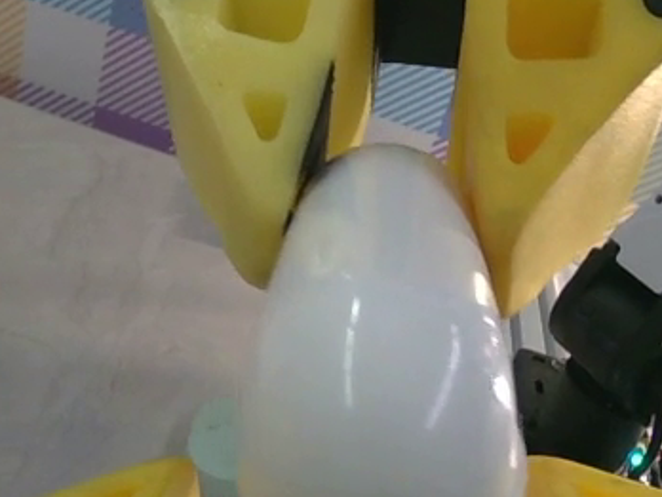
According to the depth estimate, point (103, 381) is 448 millimeters from the camera.
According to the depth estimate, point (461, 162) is 85 millimeters from the camera.
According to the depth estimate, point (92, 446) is 406 millimeters from the camera.
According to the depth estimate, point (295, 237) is 75 millimeters from the camera.
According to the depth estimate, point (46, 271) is 517 millimeters from the camera.
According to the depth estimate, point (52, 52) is 775 millimeters from the camera.
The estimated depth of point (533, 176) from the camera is 76 millimeters.
